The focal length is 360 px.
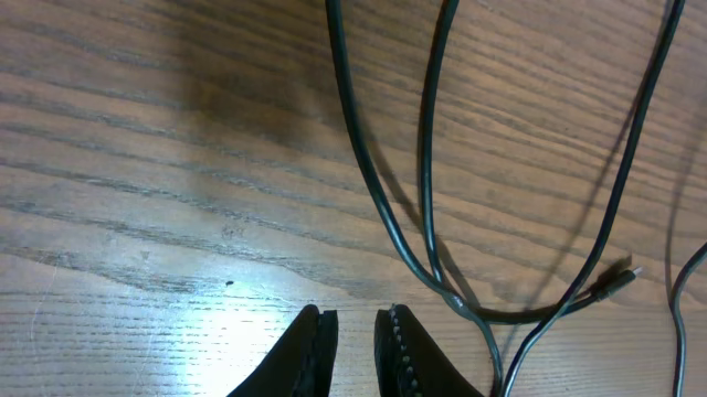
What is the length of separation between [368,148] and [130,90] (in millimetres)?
86

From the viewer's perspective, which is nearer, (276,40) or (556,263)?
(276,40)

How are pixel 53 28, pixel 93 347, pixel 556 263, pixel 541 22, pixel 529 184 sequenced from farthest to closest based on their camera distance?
pixel 556 263 > pixel 529 184 > pixel 541 22 > pixel 93 347 > pixel 53 28

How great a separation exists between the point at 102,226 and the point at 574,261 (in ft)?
0.758

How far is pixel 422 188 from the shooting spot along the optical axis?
16.0cm

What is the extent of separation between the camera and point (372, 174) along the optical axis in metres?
0.149

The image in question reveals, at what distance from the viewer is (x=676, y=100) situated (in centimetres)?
19.7

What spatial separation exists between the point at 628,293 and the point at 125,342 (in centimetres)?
28.0

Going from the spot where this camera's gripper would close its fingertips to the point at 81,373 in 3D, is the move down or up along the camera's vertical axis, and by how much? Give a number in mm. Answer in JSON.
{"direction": "down", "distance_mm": 33}

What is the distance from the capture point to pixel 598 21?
0.167m

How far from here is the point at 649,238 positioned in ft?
0.724

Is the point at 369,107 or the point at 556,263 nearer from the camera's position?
the point at 369,107

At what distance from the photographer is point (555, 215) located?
191mm

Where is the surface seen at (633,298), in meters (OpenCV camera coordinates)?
(0.181, 0.065, 0.232)

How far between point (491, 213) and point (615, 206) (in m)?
0.084

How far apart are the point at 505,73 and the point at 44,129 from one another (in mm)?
175

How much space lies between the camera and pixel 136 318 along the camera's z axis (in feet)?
0.449

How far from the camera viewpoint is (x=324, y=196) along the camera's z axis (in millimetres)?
148

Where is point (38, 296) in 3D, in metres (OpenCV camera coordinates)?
(-0.111, 0.034, 0.124)

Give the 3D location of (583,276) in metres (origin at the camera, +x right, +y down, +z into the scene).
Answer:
(0.132, 0.045, 0.206)

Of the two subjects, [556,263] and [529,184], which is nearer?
[529,184]

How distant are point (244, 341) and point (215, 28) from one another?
0.123 meters

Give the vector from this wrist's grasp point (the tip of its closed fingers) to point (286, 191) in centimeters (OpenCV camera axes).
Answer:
(-2.6, -3.7, 4.7)

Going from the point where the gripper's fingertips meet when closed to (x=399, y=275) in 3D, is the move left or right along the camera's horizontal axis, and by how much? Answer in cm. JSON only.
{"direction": "right", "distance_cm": 2.1}

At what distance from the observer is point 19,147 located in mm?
112

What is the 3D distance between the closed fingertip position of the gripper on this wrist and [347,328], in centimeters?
7.8

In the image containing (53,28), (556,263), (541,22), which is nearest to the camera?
(53,28)
